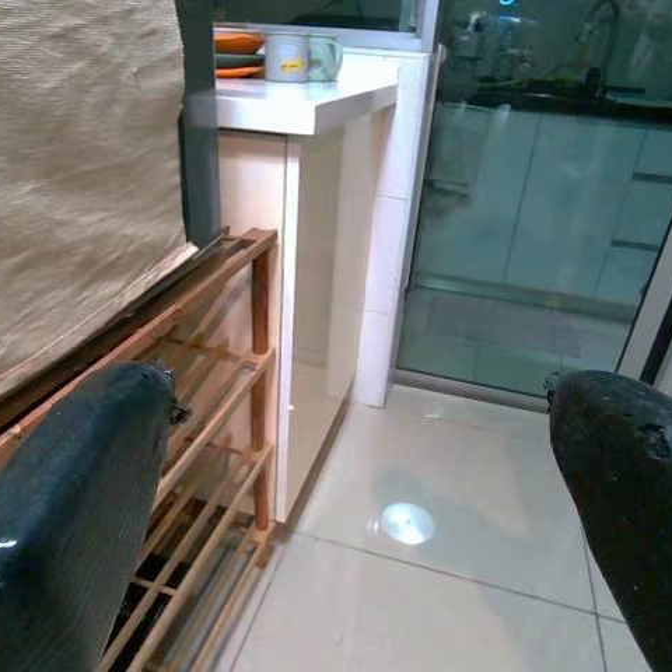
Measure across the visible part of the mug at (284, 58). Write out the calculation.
True size ≈ 7.3 cm
Opposite edges: (266, 58), (308, 58)
Apparent size = 308 − 266 = 42 px
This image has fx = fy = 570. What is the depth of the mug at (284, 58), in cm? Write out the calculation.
Distance from the camera = focal length × true size / apparent size = 570 × 7.3 / 42 = 99.1 cm
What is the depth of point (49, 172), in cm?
36.8
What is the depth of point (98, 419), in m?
0.072
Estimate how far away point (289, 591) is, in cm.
95.3
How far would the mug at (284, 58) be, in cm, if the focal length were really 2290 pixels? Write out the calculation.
Distance from the camera = focal length × true size / apparent size = 2290 × 7.3 / 42 = 398.0 cm
